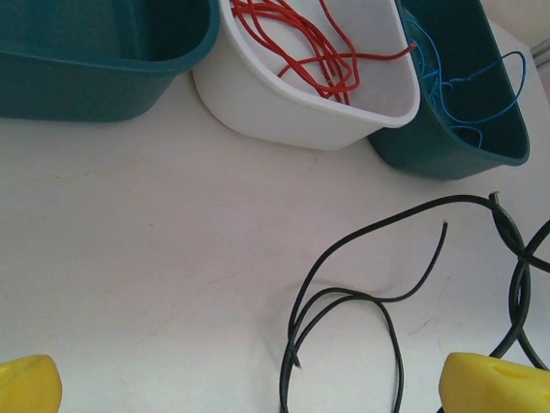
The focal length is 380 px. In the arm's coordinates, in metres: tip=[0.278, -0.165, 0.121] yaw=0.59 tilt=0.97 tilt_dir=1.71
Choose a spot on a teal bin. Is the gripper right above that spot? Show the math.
Teal bin: at (69, 60)
Where the gripper would land: (128, 382)
Gap right in the image ≈ -0.052 m
Gap up in the image ≈ 0.109 m
Image right, in the arm's axes = (cos(yaw), sin(yaw)) = (cos(0.59), sin(0.59)) = (0.831, 0.556)
Image up, in the arm's axes = (-sin(yaw), cos(yaw)) = (-0.556, 0.831)
Move = gap right · image right + gap up · image up = -0.052 · (0.831, 0.556) + 0.109 · (-0.556, 0.831) = (-0.104, 0.062) m
Target = tip + move = (0.278, -0.165) + (-0.104, 0.062) = (0.174, -0.103) m
Distance to move = √((-0.104)² + 0.062²) = 0.121 m
Lined up (within 0.02 m)? 0.121 ≥ 0.02, so no
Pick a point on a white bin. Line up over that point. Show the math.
White bin: at (262, 106)
Where the gripper would land: (128, 382)
Gap right in the image ≈ 0.047 m
Gap up in the image ≈ 0.146 m
Image right, in the arm's axes = (cos(yaw), sin(yaw)) = (cos(0.59), sin(0.59)) = (0.831, 0.556)
Image up, in the arm's axes = (-sin(yaw), cos(yaw)) = (-0.556, 0.831)
Move = gap right · image right + gap up · image up = 0.047 · (0.831, 0.556) + 0.146 · (-0.556, 0.831) = (-0.042, 0.147) m
Target = tip + move = (0.278, -0.165) + (-0.042, 0.147) = (0.236, -0.018) m
Distance to move = √((-0.042)² + 0.147²) = 0.153 m
Lined up to begin with (within 0.02 m)? 0.153 ≥ 0.02, so no
